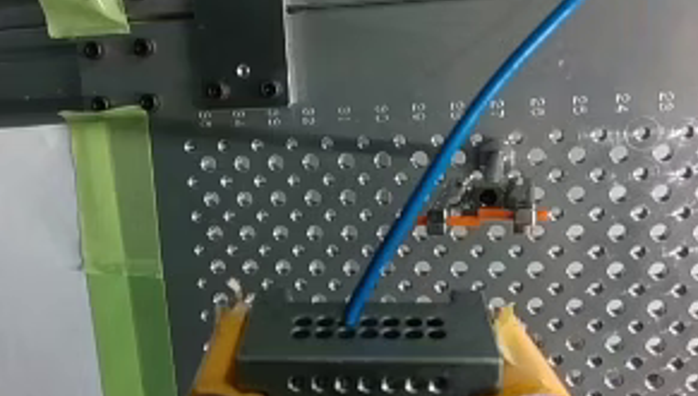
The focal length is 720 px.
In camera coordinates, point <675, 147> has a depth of 35.6 cm.
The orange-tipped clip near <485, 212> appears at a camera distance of 22.3 cm.
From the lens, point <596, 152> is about 36.4 cm away.
